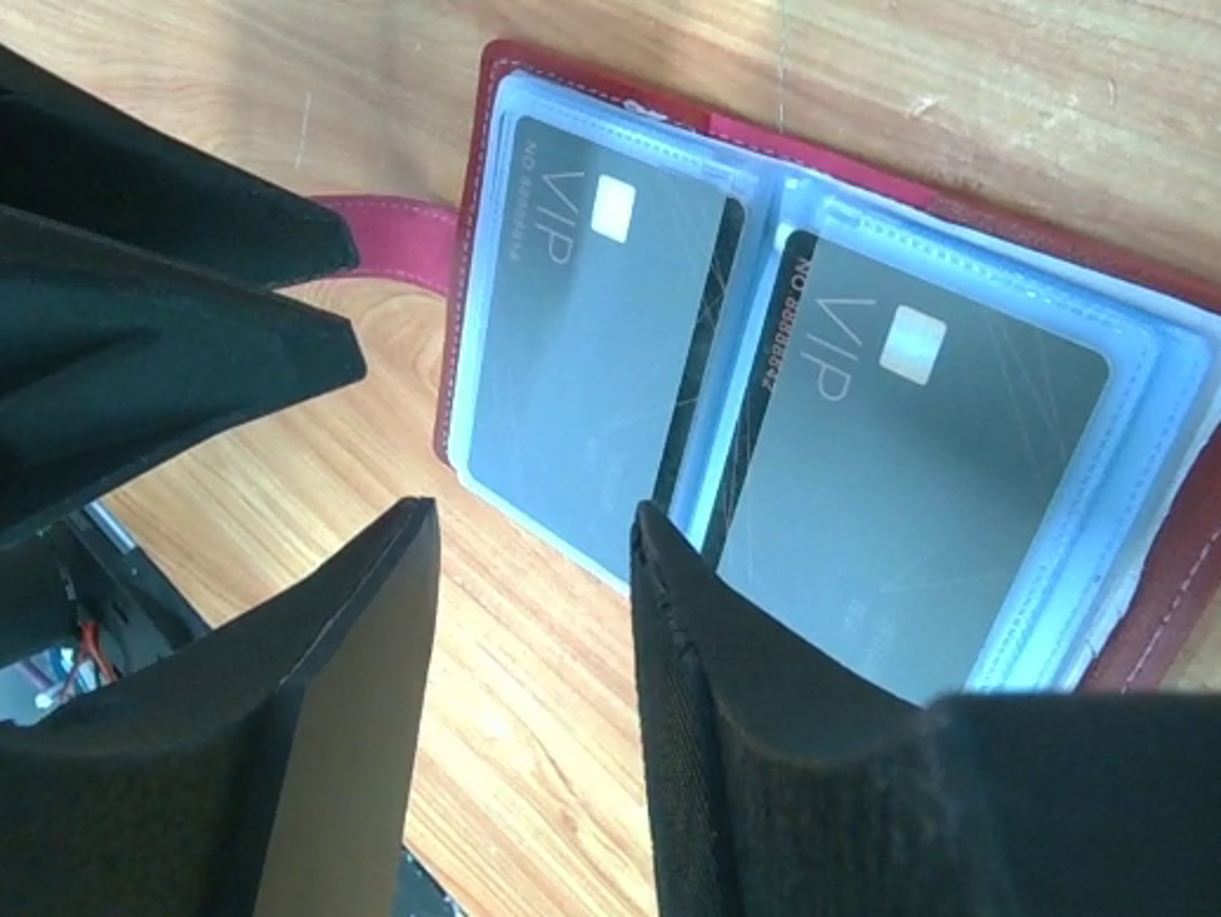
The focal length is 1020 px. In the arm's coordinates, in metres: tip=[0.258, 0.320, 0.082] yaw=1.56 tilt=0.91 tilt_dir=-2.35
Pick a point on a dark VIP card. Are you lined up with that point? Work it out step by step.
Dark VIP card: pixel (918, 408)
Spot straight below the gripper: (728, 440)
Error right in the picture ≈ 0.036 m
Error up in the picture ≈ 0.013 m
Picture right, in the arm's axes = (cos(yaw), sin(yaw)) = (cos(1.56), sin(1.56)) = (0.011, 1.000)
Picture up, in the arm's axes = (-sin(yaw), cos(yaw)) = (-1.000, 0.011)
Move = error right × picture right + error up × picture up = 0.036 × (0.011, 1.000) + 0.013 × (-1.000, 0.011) = (-0.013, 0.036) m
New position = tip + move = (0.258, 0.320) + (-0.013, 0.036) = (0.245, 0.356) m
Length of the move = √((-0.013)² + 0.036²) = 0.038 m
Lined up (within 0.02 m)? 0.038 ≥ 0.02, so no
